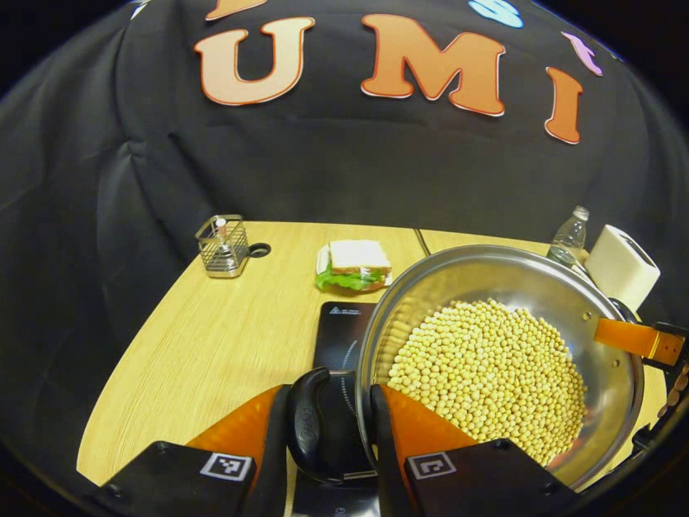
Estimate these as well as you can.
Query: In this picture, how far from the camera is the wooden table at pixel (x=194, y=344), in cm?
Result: 33.6 cm.
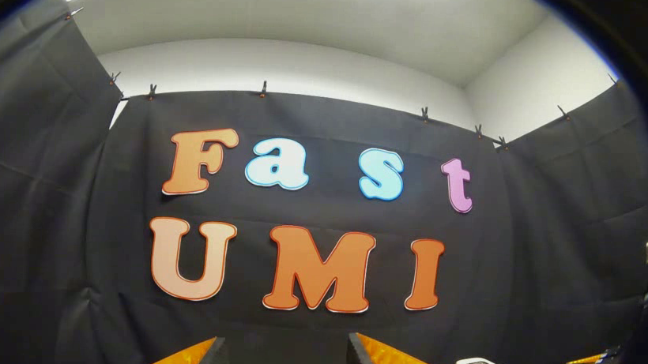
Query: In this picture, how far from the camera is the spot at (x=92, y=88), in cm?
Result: 69.3 cm.
